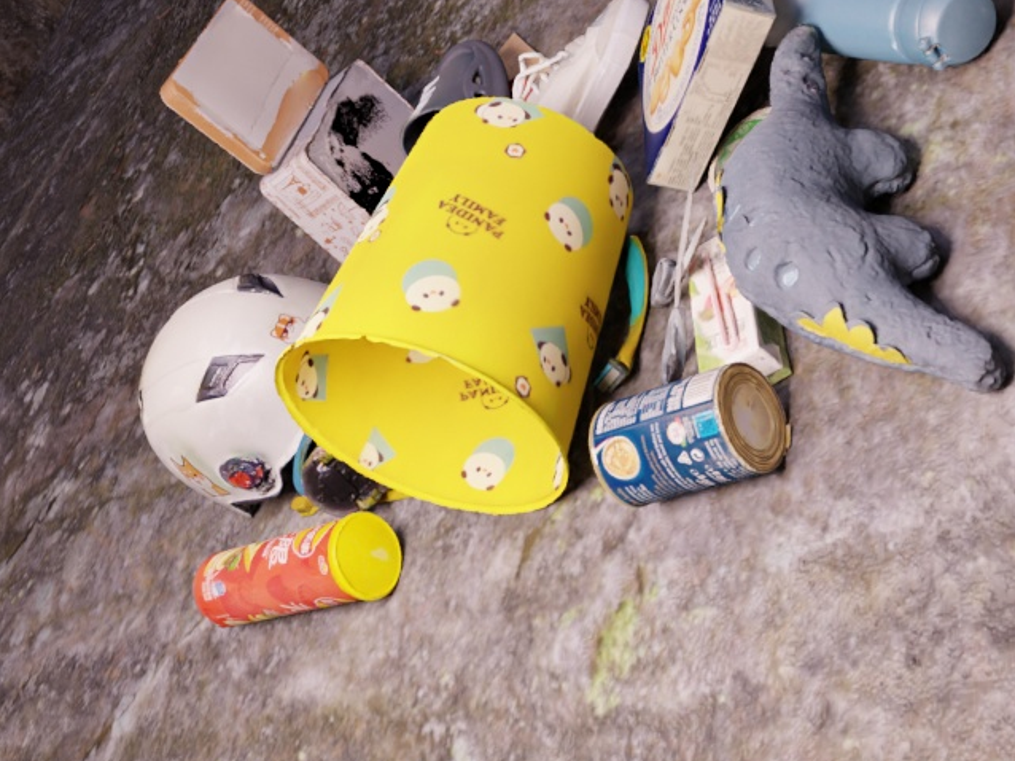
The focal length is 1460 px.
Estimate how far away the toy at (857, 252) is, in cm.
97.1
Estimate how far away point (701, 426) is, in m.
0.93
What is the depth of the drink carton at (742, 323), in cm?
102.0
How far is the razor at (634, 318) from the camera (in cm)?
112.8
